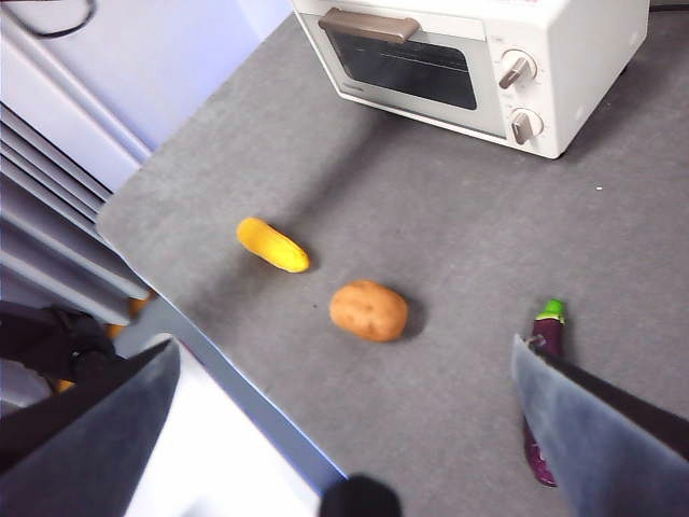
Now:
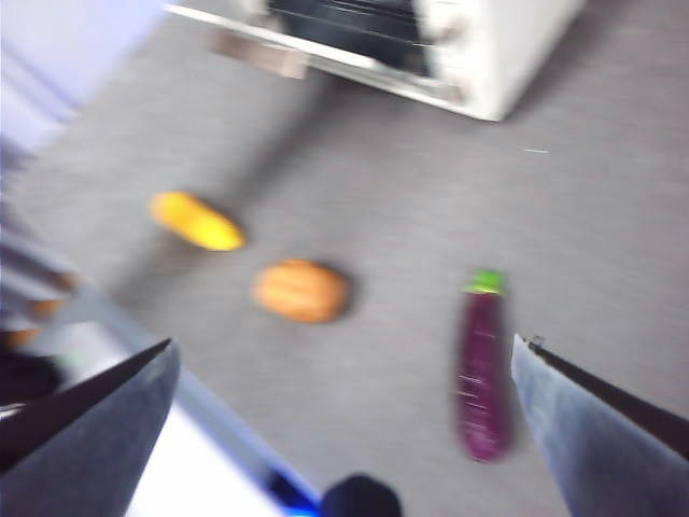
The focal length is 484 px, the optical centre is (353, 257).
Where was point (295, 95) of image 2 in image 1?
[362, 134]
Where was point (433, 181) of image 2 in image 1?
[495, 214]
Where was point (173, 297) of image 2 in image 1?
[245, 314]
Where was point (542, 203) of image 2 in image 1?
[603, 236]
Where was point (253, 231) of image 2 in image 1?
[323, 255]
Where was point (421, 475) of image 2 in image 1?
on the gripper
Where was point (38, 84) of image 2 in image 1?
[118, 123]
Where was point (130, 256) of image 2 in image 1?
[207, 276]
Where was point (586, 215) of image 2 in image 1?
[648, 249]
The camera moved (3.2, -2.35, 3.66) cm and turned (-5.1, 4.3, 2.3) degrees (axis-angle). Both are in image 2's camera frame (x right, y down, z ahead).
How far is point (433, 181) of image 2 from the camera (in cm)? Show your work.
In image 1: (495, 214)
Lens distortion: small
With the camera's turn undone = (495, 214) rotated by (5.1, -4.3, -2.3) degrees = (455, 166)
Parallax in x = 455 - 433 = 22 px
Pixels from centre = 455 - 353 = 102 px
Depth = (focal length * move right - pixels from centre * move ahead) / parallax = (484 * 3.2 - 102 * 3.66) / 22 = (1548.8 - 373.32) / 22 = 1175.48 / 22 = 53.4 cm
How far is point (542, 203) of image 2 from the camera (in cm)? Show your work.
In image 1: (603, 236)
Lens distortion: small
With the camera's turn undone = (603, 236) rotated by (5.1, -4.3, -2.3) degrees = (559, 185)
Parallax in y = 185 - 203 = -18 px
Pixels from centre = 185 - 257 = -72 px
Depth = (focal length * move down - pixels from centre * move ahead) / parallax = (484 * (-2.35) - (-72) * 3.66) / (-18) = (-1137.4 - (-263.52)) / (-18) = -873.88 / (-18) = 48.5 cm
